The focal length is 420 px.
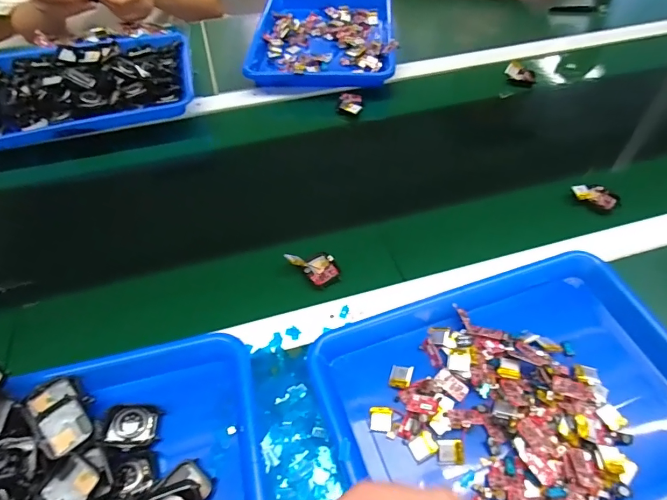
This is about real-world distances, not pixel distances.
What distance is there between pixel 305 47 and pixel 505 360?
0.65 m

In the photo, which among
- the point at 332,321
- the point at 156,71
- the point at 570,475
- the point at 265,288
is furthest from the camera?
the point at 156,71

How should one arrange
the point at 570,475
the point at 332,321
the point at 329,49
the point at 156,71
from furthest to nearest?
the point at 329,49 → the point at 156,71 → the point at 332,321 → the point at 570,475

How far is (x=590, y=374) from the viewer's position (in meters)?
0.38

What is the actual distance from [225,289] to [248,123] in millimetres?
319

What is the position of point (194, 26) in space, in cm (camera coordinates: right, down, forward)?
(-26.7, -43.1, 85.0)

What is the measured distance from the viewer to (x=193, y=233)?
71.7 centimetres

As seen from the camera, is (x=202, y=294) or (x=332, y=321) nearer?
(x=332, y=321)

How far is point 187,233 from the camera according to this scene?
0.72 meters

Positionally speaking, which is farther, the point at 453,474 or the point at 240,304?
the point at 240,304

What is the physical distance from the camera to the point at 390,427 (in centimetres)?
35.9

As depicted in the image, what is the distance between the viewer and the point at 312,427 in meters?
0.37

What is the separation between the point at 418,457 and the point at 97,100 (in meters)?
0.62

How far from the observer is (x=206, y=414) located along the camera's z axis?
1.231ft

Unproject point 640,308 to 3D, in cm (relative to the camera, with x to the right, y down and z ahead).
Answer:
(30.6, 5.9, 40.2)

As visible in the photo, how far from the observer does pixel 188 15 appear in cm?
88.1

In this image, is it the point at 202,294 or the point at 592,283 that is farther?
the point at 202,294

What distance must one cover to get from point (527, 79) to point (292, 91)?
0.39 meters

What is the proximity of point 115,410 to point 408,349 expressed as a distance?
0.27 metres

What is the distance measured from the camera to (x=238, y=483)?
340mm

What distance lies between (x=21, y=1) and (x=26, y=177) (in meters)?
0.48

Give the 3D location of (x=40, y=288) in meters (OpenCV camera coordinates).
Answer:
(-0.340, 0.046, 0.502)

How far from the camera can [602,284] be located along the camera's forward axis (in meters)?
0.43
